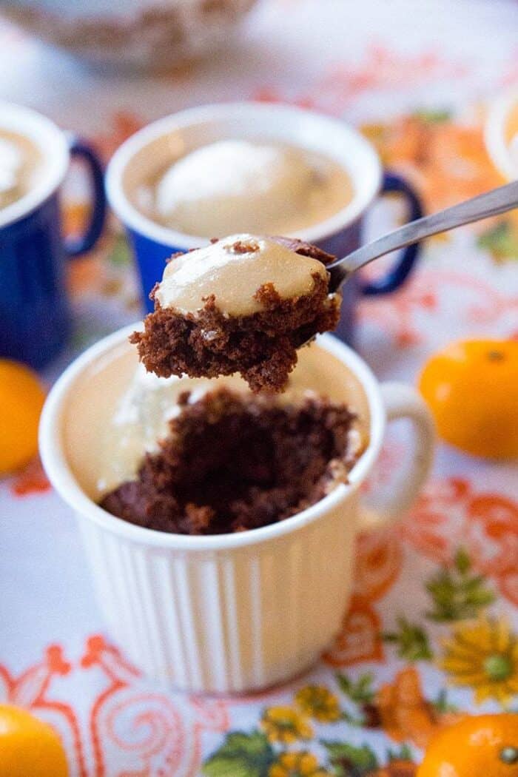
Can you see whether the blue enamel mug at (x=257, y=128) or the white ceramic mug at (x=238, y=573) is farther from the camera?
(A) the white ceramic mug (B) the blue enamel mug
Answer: (B) the blue enamel mug
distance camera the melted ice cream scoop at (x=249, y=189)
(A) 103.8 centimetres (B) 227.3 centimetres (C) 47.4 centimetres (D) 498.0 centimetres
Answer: (C) 47.4 centimetres
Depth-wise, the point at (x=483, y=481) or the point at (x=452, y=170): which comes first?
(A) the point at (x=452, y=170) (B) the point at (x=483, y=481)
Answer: (B) the point at (x=483, y=481)
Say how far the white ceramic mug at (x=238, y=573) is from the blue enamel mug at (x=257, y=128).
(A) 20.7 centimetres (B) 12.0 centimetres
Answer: (A) 20.7 centimetres
